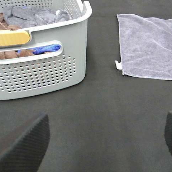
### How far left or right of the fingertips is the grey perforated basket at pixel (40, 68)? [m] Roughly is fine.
0.13 m to the left.

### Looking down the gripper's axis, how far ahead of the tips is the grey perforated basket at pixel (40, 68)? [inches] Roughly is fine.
~10 in.

